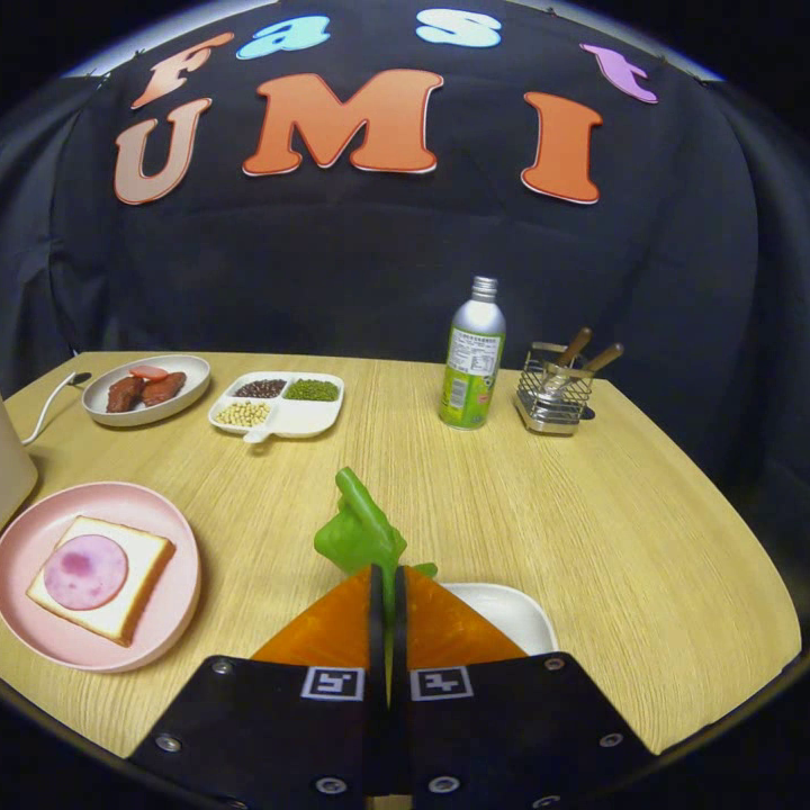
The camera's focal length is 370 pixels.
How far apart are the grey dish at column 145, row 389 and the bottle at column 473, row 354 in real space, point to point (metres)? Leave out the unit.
0.473
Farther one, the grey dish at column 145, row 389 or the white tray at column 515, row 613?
grey dish
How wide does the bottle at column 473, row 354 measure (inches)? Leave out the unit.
2.5
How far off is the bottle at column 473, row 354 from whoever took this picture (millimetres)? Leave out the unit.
415
